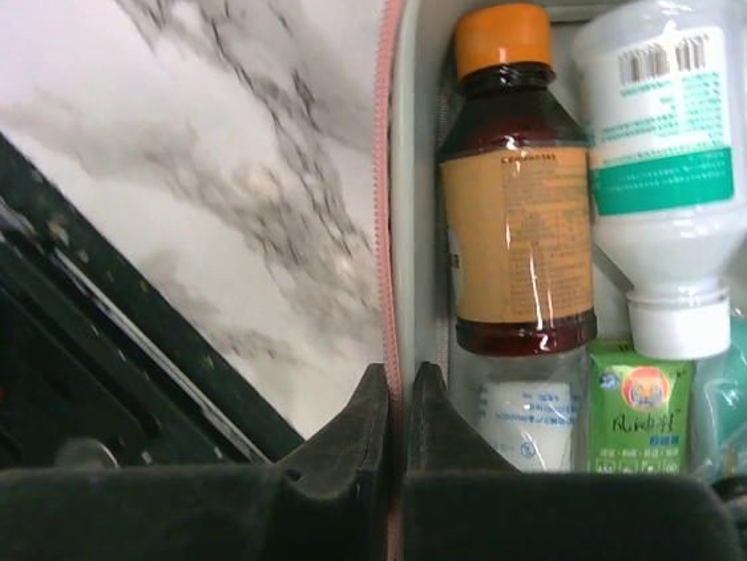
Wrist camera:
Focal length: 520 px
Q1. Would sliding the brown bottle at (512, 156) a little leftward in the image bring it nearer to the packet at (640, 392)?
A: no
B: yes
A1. A

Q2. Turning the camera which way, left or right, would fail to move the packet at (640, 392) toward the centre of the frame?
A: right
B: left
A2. B

